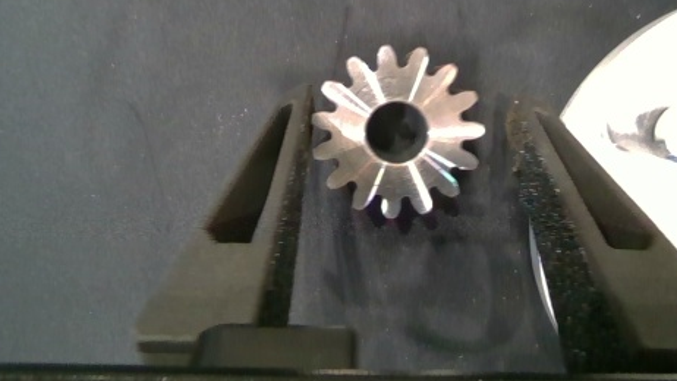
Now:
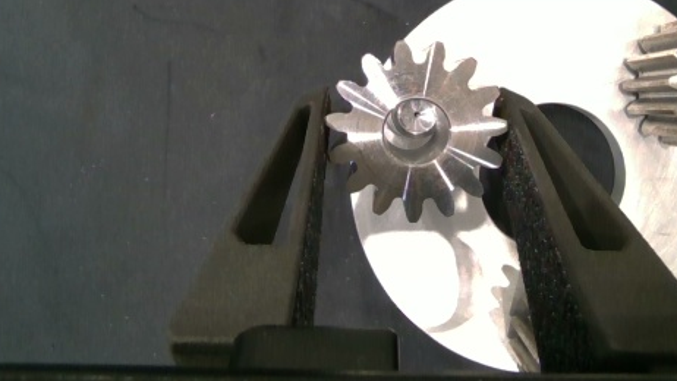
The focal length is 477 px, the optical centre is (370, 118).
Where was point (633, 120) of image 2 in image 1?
out of view
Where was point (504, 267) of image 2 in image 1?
out of view
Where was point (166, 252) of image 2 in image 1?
[300, 233]
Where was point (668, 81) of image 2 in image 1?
out of view
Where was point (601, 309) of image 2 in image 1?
on the gripper
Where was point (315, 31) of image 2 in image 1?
[530, 5]
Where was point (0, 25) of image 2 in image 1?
out of view
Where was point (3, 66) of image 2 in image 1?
out of view
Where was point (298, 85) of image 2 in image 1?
[496, 66]
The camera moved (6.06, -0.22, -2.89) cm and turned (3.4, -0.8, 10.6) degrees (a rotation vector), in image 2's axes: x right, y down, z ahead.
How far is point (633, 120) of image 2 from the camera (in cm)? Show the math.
Same point in image 1: out of view, so can't triangulate
Depth ≈ 16.1 cm
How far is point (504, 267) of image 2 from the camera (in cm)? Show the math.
Same point in image 1: out of view, so can't triangulate
Depth ≈ 16.1 cm
